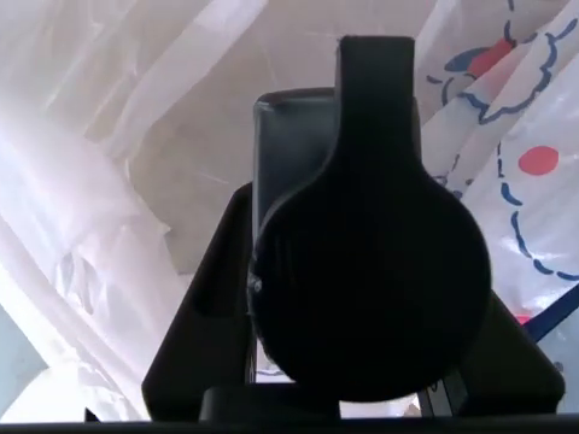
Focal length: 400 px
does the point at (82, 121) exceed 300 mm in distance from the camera No.
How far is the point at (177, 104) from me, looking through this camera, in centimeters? 21.6 cm.
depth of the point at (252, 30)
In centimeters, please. 21.1 cm.
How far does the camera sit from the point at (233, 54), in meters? 0.214 m.
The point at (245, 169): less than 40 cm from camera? Yes.
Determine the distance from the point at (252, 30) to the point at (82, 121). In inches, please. 4.0 in.
